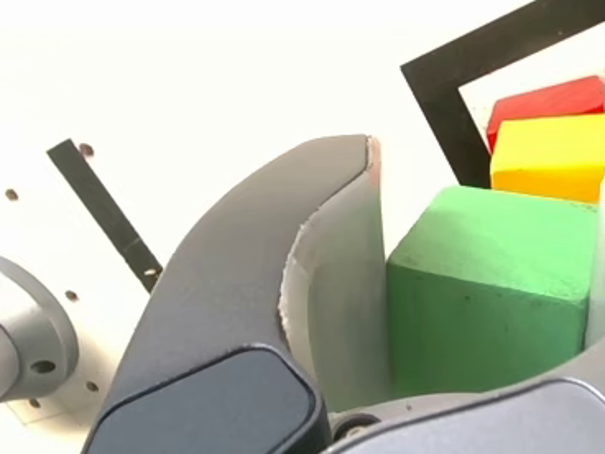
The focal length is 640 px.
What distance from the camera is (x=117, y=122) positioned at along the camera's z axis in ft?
1.061

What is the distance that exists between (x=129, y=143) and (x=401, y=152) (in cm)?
13.8

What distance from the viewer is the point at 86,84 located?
319mm

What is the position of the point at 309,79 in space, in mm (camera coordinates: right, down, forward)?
(4, -63, 276)

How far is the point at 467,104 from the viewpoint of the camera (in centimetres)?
25.5

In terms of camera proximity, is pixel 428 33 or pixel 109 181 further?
pixel 109 181

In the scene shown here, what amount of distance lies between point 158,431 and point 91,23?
272mm

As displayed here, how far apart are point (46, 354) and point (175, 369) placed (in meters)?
0.361

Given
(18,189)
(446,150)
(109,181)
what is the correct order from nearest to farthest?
(446,150) < (109,181) < (18,189)

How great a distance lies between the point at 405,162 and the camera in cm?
27.7

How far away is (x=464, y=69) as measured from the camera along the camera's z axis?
249mm

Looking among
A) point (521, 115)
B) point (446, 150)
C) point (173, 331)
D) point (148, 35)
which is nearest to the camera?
point (173, 331)

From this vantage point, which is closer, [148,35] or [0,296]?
[148,35]

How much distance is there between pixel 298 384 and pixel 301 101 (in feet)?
0.732

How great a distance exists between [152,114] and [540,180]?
0.199 m

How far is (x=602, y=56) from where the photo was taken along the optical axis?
0.745 ft

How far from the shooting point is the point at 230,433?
0.067 meters

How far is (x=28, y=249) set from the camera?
38.9cm

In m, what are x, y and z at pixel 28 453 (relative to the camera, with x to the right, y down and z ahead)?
(-0.195, 0.162, 0.493)

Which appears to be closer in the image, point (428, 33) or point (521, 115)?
point (521, 115)

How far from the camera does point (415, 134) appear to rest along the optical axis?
0.269 metres

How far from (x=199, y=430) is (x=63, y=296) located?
355 millimetres

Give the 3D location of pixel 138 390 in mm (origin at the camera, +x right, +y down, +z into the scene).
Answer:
(-18, 18, 74)
